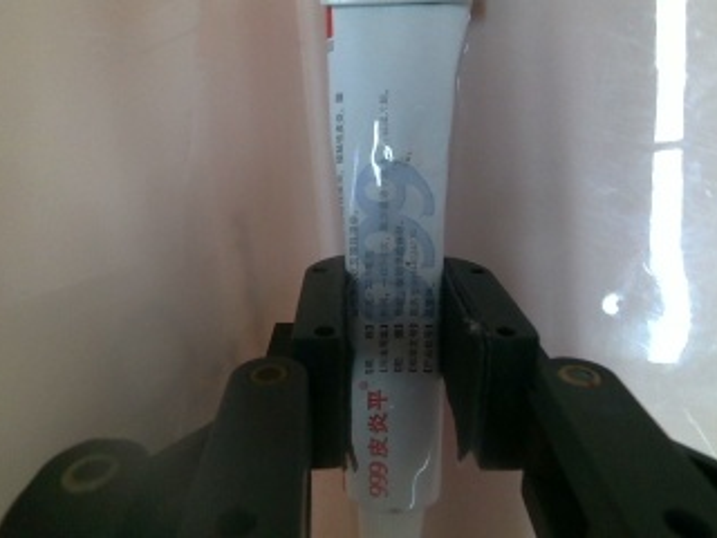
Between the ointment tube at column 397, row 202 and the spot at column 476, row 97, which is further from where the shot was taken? the spot at column 476, row 97
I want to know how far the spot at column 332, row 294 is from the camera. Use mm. about 89 mm
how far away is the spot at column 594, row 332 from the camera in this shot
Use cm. about 12 cm
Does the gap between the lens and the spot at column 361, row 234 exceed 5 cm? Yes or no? yes
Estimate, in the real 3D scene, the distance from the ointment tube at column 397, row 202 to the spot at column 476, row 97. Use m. about 0.04 m
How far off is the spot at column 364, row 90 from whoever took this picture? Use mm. about 87 mm
